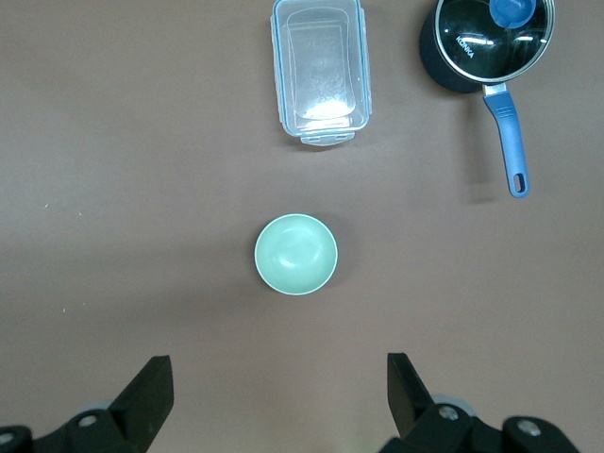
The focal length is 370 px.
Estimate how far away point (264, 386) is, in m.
0.669
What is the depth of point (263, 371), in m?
0.666
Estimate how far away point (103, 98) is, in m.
0.607
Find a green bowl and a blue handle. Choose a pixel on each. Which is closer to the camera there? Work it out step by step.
Green bowl: pixel (295, 254), depth ≈ 63.2 cm
Blue handle: pixel (510, 138), depth ≈ 53.2 cm
Compare the depths: 53.2 < 63.2
Closer: blue handle
